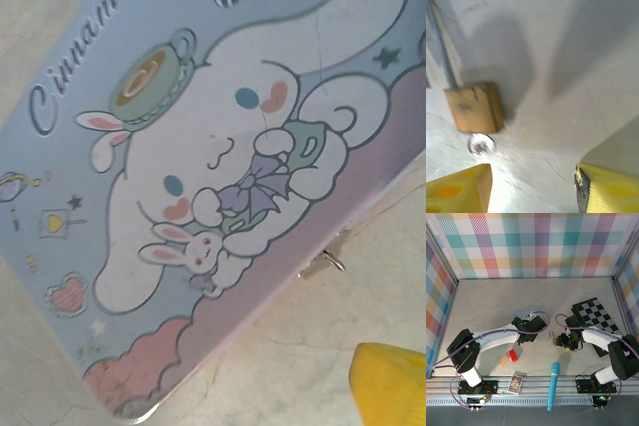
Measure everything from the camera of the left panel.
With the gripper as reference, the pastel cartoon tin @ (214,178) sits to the right.
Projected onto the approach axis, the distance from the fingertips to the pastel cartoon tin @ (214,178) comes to 4.0cm.
